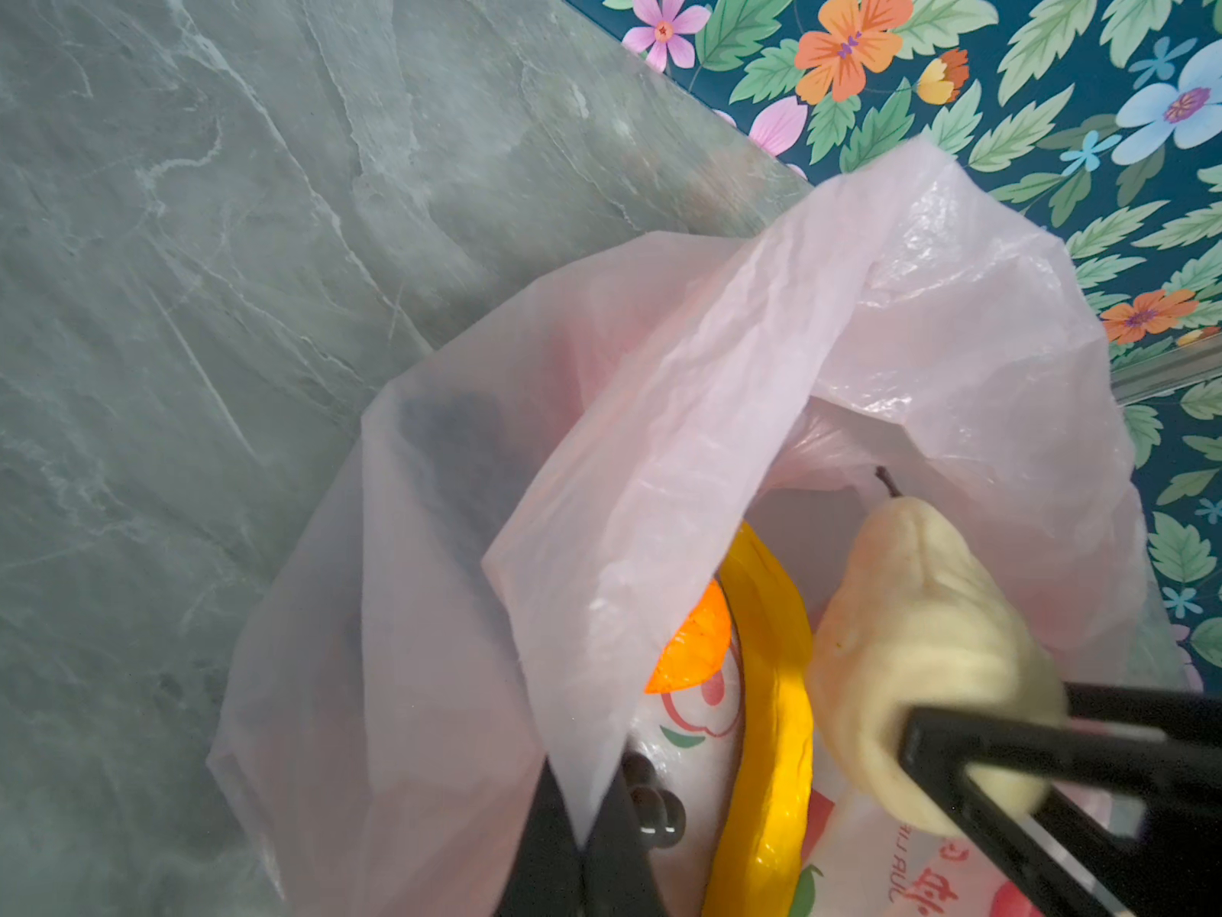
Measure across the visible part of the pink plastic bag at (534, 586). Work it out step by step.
True size ≈ 33.0 cm
Edges: (224, 704), (1108, 371)
Apparent size = √((1108 - 224)² + (704 - 371)²) = 945 px
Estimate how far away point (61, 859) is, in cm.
12.9
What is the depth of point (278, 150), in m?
0.213
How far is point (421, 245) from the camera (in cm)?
23.2
